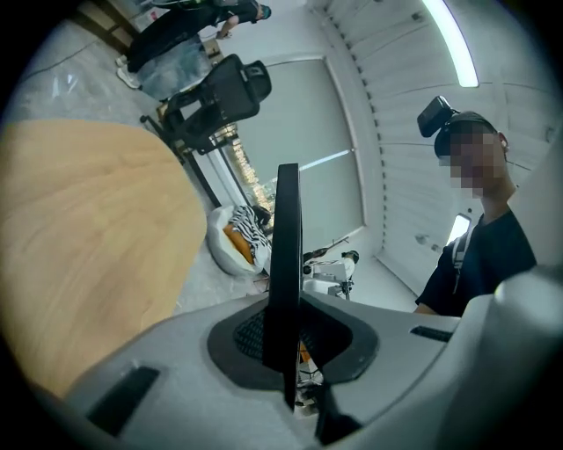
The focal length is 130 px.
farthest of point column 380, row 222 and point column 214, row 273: point column 380, row 222
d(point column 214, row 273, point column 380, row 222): 11.1 feet
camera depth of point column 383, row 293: 7.6 feet
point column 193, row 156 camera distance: 4.8 feet
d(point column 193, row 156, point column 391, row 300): 14.2 feet
